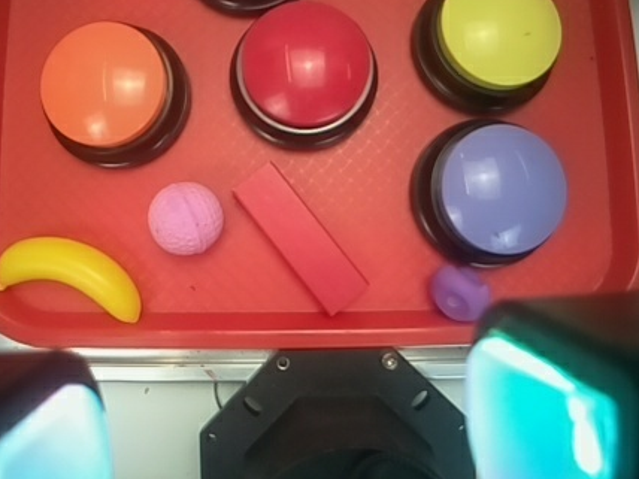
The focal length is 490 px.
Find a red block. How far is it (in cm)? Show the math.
Location: (299, 238)
Endpoints: (249, 176), (351, 303)
Size in pixels = sqrt((351 - 249)^2 + (303 - 176)^2) = 163 px
Actual size ≈ 9.3 cm
Depth = focal length * actual size / size in pixels = 490 * 9.3 / 163 = 28.0 cm
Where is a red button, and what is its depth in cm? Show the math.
Location: (305, 70)
Endpoints: (233, 72), (375, 72)
Size in pixels = 375 - 233 = 142 px
Actual size ≈ 8.0 cm
Depth = focal length * actual size / size in pixels = 490 * 8.0 / 142 = 27.6 cm
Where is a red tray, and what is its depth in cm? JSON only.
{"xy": [6, 17], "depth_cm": 30.5}
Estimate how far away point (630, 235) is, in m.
0.290
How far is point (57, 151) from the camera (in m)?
0.299
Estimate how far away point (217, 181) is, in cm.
29.8
